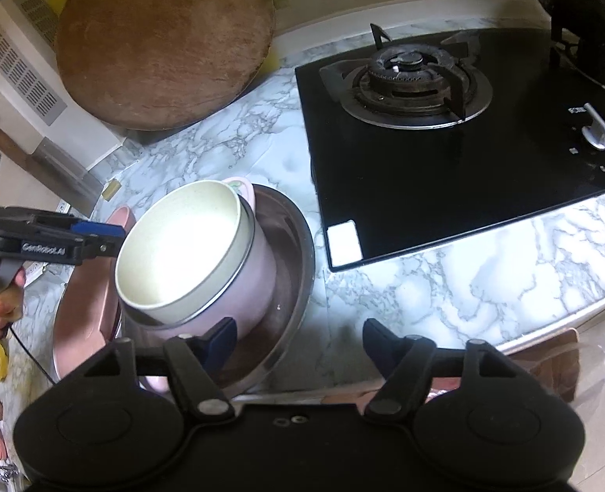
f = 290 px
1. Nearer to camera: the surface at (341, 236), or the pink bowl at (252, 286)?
the pink bowl at (252, 286)
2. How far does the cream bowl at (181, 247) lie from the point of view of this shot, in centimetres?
22.6 centimetres
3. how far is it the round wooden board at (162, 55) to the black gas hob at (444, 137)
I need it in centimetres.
43.4 centimetres
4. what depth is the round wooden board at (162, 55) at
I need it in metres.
0.360 metres
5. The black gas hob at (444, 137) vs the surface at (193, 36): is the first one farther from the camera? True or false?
false
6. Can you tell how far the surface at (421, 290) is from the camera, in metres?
0.204 metres
